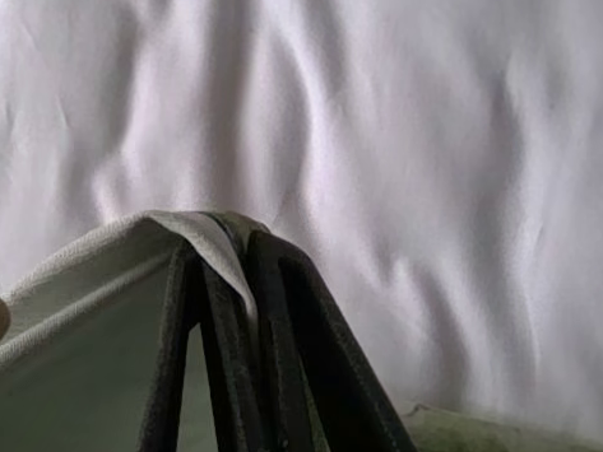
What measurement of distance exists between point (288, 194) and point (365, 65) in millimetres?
42

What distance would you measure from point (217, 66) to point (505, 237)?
0.323ft

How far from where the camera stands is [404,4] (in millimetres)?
236

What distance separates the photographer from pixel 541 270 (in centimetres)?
22.7

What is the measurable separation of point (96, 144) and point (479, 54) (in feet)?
0.39

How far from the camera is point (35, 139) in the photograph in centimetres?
27.0

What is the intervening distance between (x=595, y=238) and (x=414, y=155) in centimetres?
5.1

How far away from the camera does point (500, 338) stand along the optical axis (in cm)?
22.9

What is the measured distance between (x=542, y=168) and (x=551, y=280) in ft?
0.10

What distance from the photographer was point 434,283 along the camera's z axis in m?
0.23

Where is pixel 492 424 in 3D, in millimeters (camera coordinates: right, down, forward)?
(51, 55, 229)

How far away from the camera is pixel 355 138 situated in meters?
0.24

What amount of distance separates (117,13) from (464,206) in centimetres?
12.6

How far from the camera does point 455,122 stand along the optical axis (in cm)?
22.9

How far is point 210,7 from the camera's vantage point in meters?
0.26

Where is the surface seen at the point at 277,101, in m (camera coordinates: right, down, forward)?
(-0.008, -0.037, 0.247)

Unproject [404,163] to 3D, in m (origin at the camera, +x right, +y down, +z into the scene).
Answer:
(0.027, -0.017, 0.234)

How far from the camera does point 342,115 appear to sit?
0.24m
